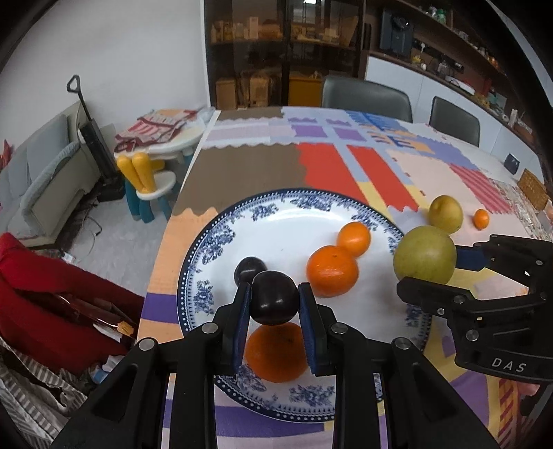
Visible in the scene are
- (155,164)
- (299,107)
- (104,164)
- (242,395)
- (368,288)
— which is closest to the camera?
(242,395)

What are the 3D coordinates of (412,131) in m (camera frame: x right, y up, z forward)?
(0.411, 0.306, 0.476)

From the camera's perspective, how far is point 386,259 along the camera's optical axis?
0.588 ft

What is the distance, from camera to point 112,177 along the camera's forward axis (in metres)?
1.354

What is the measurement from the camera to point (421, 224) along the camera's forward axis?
0.726 ft

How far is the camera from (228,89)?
983 mm

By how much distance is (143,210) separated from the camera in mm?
1133

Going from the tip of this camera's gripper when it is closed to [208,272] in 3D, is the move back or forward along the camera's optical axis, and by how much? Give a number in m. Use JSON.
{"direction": "forward", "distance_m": 0.035}

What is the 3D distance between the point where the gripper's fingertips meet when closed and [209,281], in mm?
60

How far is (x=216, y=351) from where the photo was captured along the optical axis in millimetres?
71

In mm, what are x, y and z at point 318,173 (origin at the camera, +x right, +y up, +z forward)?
(61, 86, 282)

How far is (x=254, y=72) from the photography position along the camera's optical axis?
3.106ft

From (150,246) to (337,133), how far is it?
3.721 ft

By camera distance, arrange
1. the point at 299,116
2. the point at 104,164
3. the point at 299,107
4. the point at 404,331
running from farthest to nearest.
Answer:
the point at 104,164 → the point at 299,107 → the point at 299,116 → the point at 404,331

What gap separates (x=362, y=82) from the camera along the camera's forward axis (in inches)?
20.46

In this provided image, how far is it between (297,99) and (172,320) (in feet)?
3.970

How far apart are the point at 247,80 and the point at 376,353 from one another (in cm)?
131.9

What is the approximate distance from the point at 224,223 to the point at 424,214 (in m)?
0.253

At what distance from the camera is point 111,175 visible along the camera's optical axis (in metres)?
1.335

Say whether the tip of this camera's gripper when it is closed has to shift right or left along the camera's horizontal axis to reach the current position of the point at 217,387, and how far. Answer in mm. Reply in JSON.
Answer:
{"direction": "left", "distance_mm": 35}

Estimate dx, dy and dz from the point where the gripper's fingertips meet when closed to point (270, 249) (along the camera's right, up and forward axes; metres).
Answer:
(-0.003, 0.022, 0.059)

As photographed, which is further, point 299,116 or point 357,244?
point 299,116

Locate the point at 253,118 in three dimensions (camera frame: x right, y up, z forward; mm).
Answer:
(-47, 269, 437)

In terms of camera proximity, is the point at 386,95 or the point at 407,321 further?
the point at 386,95

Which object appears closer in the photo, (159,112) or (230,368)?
(230,368)

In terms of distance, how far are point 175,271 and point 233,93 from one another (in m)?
1.201

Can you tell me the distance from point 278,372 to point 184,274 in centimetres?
10.5
